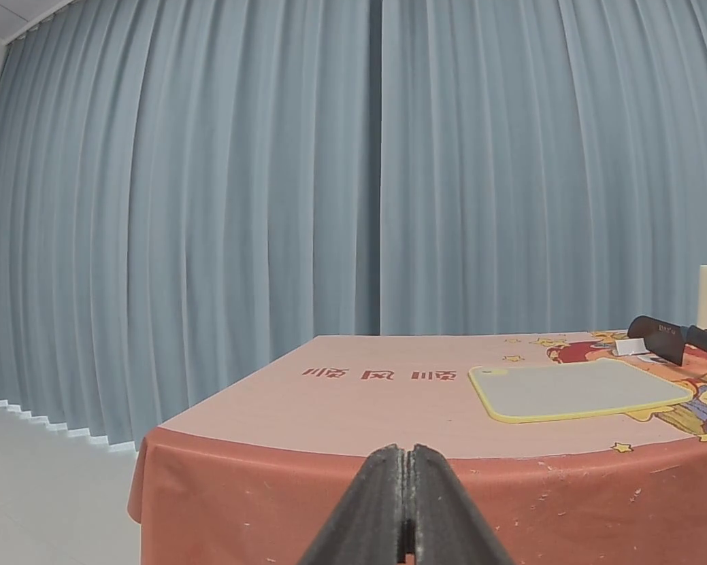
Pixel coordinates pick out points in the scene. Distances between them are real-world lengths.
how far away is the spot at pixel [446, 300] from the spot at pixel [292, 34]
135 cm

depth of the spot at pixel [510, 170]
120 cm

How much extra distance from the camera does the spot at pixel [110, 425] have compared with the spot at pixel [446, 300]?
29 cm

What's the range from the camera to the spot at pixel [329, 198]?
134 cm

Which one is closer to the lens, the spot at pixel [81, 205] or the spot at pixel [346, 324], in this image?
the spot at pixel [346, 324]

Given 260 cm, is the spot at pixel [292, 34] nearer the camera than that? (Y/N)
Y

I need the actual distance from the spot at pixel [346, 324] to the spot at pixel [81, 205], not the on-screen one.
154 cm

